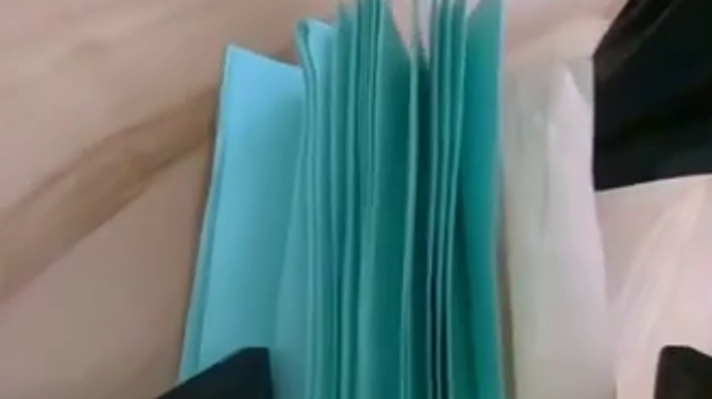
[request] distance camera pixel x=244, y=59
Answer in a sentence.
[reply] That's 13.2 cm.
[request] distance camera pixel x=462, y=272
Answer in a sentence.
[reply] That's 11.2 cm.
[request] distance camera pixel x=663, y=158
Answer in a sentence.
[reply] That's 15.4 cm.
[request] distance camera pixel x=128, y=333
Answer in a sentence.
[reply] That's 10.8 cm.
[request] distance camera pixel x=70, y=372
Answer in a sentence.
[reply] That's 10.1 cm.
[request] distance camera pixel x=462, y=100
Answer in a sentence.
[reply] That's 11.6 cm.
